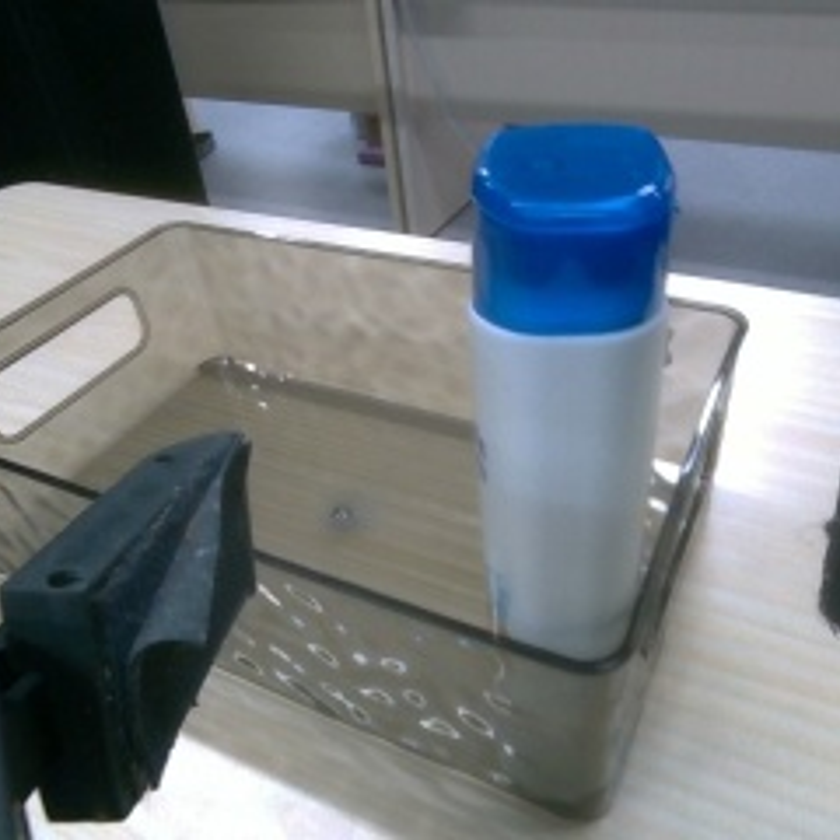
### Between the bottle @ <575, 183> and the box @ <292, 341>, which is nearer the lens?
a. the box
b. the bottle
b

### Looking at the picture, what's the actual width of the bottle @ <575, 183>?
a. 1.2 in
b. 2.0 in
a

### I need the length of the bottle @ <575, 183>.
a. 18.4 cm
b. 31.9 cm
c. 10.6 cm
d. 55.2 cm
c

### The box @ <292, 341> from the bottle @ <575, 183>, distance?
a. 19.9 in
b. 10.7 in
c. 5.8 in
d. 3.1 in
b

